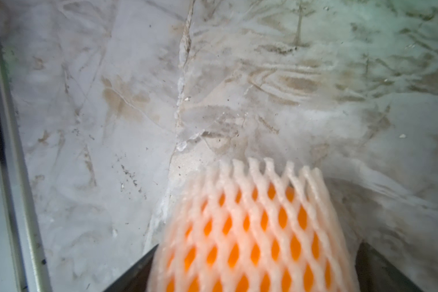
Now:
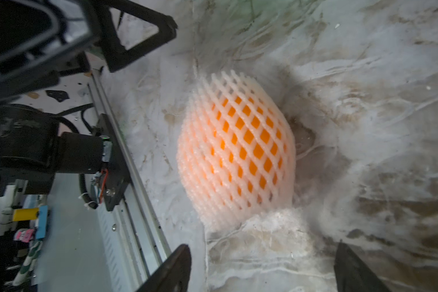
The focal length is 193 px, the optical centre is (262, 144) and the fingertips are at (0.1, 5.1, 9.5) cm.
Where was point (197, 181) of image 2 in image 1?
out of view
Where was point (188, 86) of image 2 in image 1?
[164, 71]
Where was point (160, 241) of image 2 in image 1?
[38, 287]
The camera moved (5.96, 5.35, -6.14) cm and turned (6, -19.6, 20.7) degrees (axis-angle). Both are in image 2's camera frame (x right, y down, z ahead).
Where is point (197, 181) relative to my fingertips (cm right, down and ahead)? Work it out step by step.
Same point in image 1: out of view, so can't triangulate
Depth ≈ 11.5 cm
Right of the camera = (x − centre x) × depth ÷ focal length = (197 − 262) × 11.5 ÷ 193 = -3.9 cm
Down from the camera = (y − centre y) × depth ÷ focal length = (181 − 144) × 11.5 ÷ 193 = 2.2 cm
From the fingertips = (right, down, depth) − fingertips = (-3.9, 2.2, 11.5) − (0.1, 5.1, 9.5) = (-4.0, -2.9, 2.0) cm
If I closed now, would that point be between the fingertips? no
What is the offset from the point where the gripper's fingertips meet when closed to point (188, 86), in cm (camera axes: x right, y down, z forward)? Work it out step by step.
Same point in image 1: (164, 71)
Lens distortion: small
Corrected for the turn = (164, 71) rotated by (-6, 19.6, -20.7) degrees = (225, 123)
Parallax in x = 225 − 188 = 37 px
Pixels from centre = 225 − 262 = -37 px
Depth = (focal length × move right − pixels from centre × move ahead) ÷ parallax = (193 × 5.96 − (-37) × (-6.14)) ÷ 37 = (1150.28 − 227.18) ÷ 37 = 923.1 ÷ 37 = 24.9 cm
Right of the camera ≈ -9.5 cm
Down from the camera ≈ -7.0 cm
From the fingertips = (right, down, depth) − fingertips = (-9.5, -7.0, 24.9) − (0.1, 5.1, 9.5) = (-9.6, -12.1, 15.4) cm
If I closed now, would that point be between the fingertips? no
